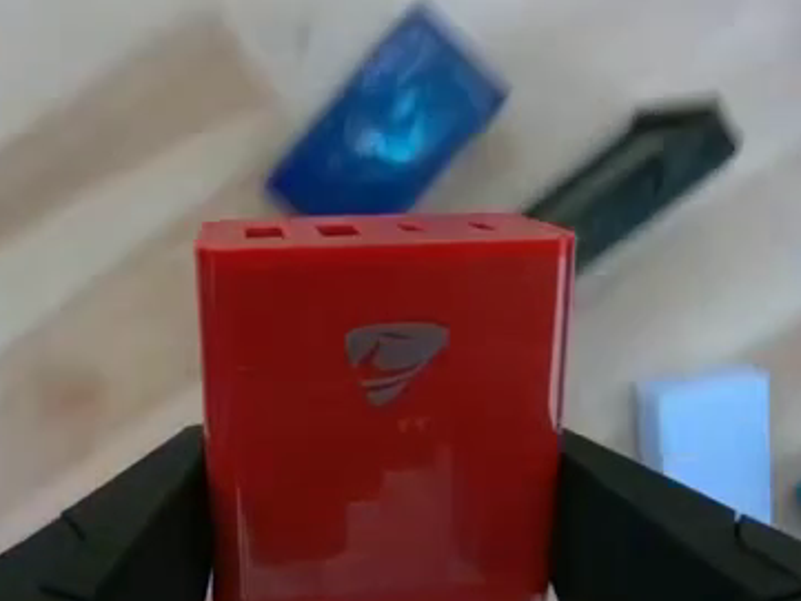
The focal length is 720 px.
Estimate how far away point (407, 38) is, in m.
0.178
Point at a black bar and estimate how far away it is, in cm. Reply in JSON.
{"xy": [642, 165], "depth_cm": 17.5}
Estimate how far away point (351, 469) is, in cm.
8.8
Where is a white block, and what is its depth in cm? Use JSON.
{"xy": [706, 435], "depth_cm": 21.0}
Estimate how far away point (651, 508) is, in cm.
7.6
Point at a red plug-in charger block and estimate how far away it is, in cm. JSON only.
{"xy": [380, 442], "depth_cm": 8.7}
